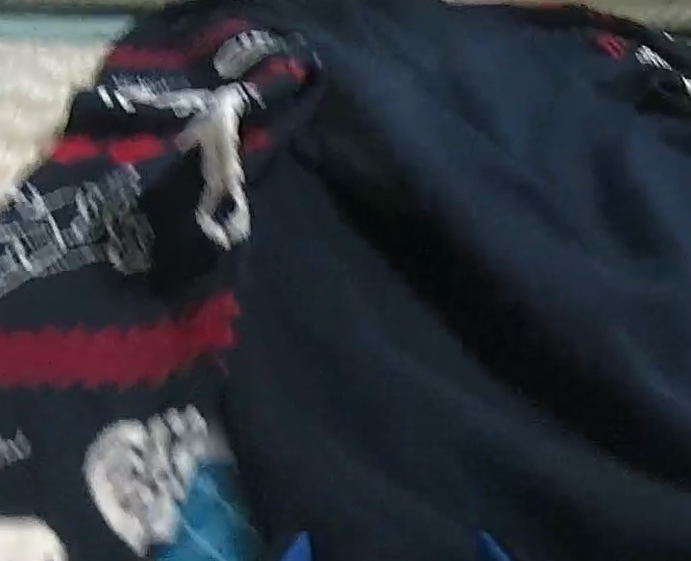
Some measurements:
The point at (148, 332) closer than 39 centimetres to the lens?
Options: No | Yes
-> Yes
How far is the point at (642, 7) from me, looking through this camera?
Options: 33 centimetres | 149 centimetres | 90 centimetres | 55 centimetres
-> 55 centimetres
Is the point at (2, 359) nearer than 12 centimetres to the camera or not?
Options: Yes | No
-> No
